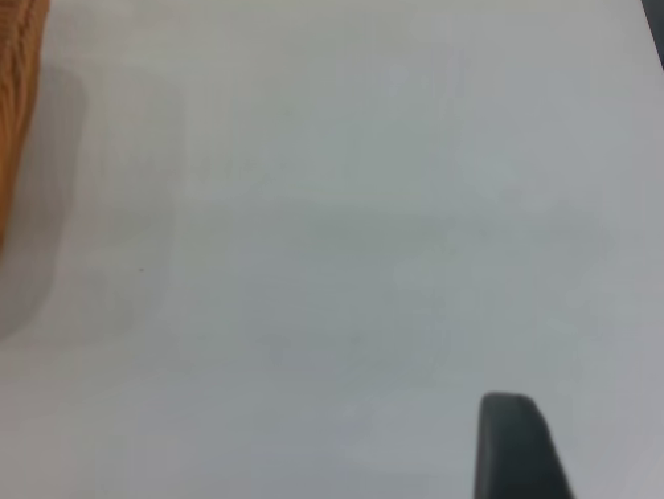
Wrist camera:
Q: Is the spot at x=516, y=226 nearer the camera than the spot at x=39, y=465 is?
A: Nope.
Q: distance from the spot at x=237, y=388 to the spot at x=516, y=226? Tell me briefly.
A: 20.0 centimeters
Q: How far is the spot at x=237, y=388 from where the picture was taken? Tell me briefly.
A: Close to 43.1 centimeters.
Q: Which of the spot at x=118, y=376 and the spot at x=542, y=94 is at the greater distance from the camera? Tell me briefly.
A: It's the spot at x=542, y=94.
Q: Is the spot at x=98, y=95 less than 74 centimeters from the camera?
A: Yep.
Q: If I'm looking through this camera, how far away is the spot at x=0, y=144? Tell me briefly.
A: Roughly 38.2 centimeters from the viewpoint.
